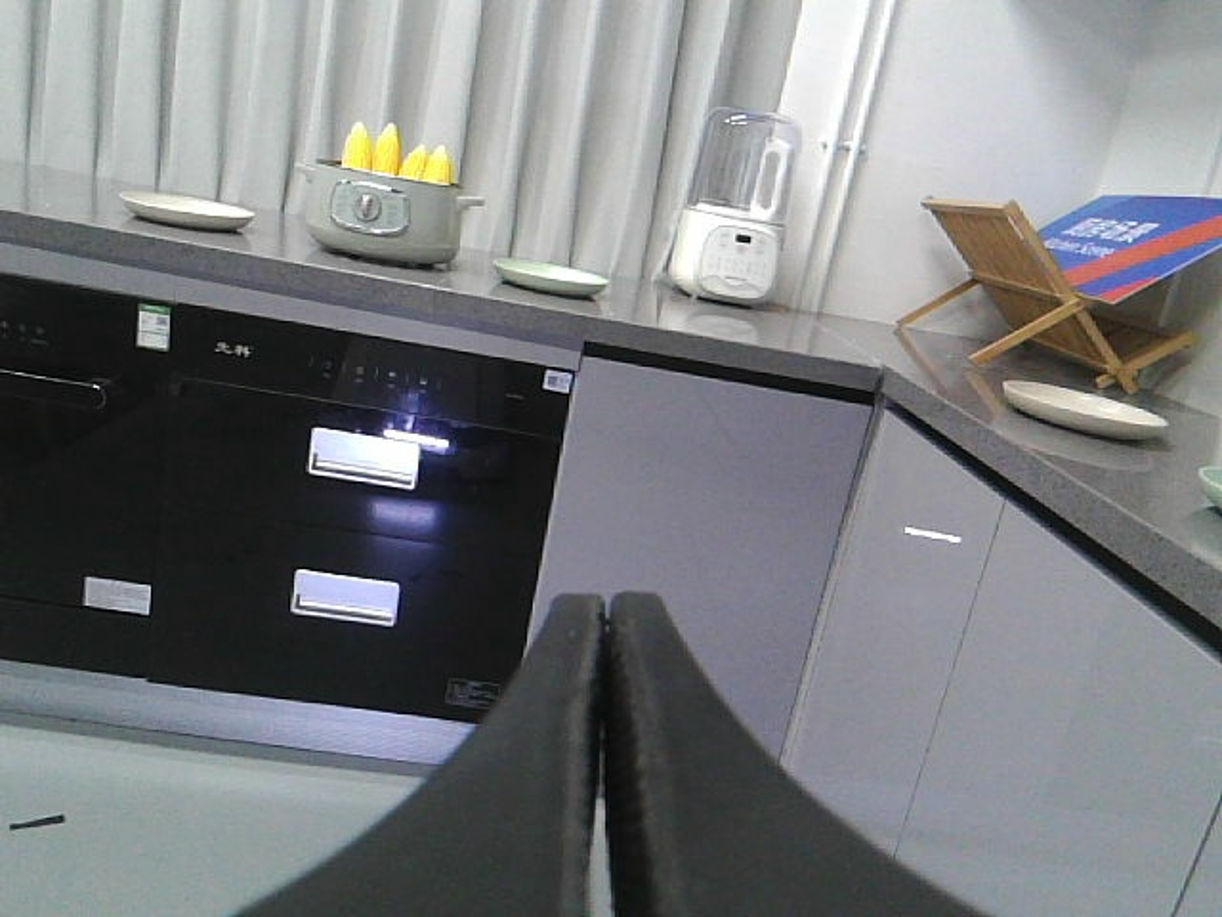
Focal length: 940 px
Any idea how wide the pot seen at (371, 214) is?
The pot seen at (371, 214) is approximately 0.128 m in width.

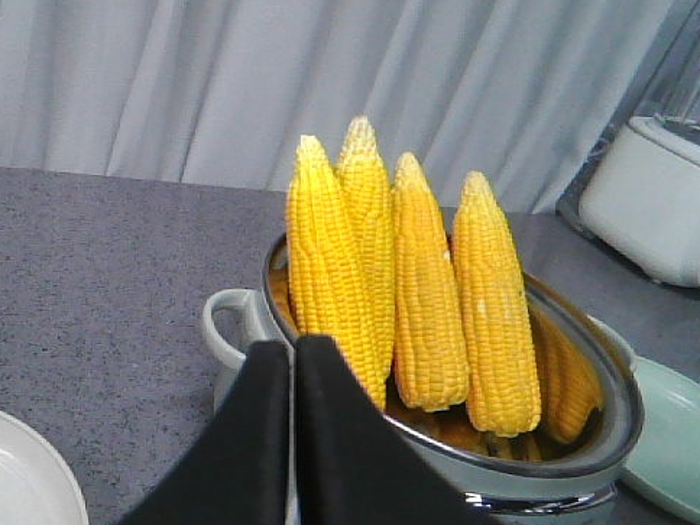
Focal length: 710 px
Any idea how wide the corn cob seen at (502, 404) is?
The corn cob seen at (502, 404) is approximately 0.043 m in width.

